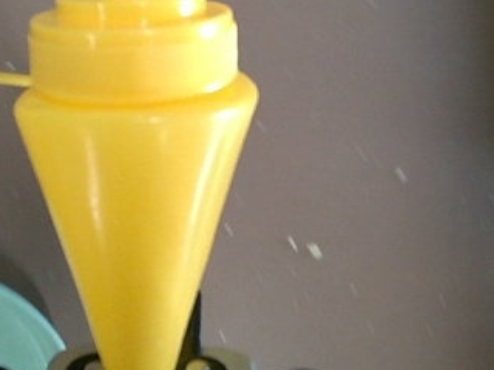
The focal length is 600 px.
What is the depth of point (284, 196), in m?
0.384
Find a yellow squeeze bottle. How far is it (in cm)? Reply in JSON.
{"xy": [133, 117], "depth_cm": 9.7}
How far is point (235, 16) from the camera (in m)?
0.352
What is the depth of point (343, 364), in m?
0.424
